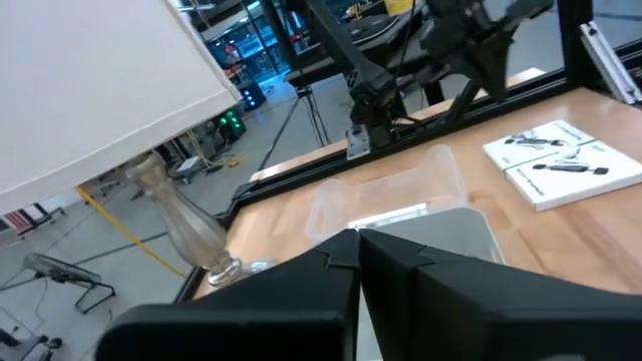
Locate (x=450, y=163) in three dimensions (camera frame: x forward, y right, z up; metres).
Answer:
(0.418, 0.164, 0.026)

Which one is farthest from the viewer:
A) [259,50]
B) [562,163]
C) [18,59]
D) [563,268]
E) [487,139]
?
[259,50]

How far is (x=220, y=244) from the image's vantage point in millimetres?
401

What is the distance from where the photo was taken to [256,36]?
5.027 m

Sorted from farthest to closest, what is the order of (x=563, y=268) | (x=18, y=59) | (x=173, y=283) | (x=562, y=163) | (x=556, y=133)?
(x=173, y=283)
(x=556, y=133)
(x=562, y=163)
(x=563, y=268)
(x=18, y=59)

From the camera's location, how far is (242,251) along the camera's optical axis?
61.3cm

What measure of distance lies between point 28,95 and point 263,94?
17.681ft

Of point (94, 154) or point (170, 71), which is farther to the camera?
point (170, 71)

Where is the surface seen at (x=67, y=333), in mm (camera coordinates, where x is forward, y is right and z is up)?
(2481, -1976, -1156)

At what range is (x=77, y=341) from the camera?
2.334 metres

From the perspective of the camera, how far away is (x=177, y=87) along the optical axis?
26.4 cm

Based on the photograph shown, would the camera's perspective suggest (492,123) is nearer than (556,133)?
No

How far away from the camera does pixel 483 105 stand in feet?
2.119

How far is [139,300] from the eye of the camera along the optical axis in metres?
2.456

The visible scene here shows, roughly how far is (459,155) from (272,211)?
0.388 meters

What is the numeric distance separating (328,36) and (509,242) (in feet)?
1.516

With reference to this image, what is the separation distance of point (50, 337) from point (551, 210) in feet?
11.264

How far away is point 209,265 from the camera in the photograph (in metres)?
0.406

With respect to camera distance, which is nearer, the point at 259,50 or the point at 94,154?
the point at 94,154

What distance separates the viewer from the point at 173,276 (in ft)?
8.394

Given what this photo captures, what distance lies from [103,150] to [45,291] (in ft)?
14.167

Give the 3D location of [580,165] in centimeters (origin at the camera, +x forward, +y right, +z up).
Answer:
(41.1, 32.8, 2.3)

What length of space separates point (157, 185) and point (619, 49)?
807 millimetres
